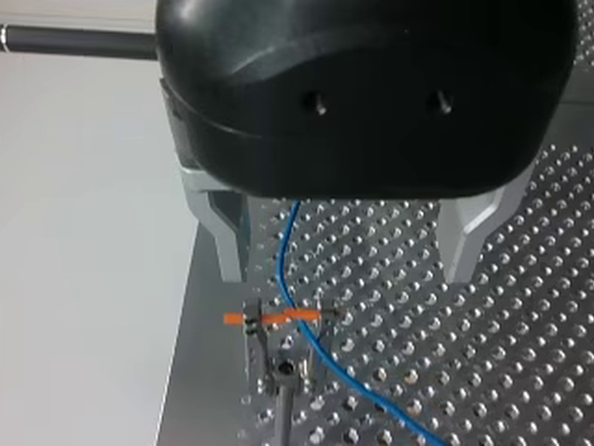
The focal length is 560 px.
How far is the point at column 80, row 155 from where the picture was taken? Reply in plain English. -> The point at column 80, row 155 sits 52.1cm from the camera.
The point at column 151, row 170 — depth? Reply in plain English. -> As far as I can tell, the point at column 151, row 170 is 51.0cm from the camera.
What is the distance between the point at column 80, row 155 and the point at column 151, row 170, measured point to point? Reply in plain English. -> Between the point at column 80, row 155 and the point at column 151, row 170, the distance is 6.9cm.
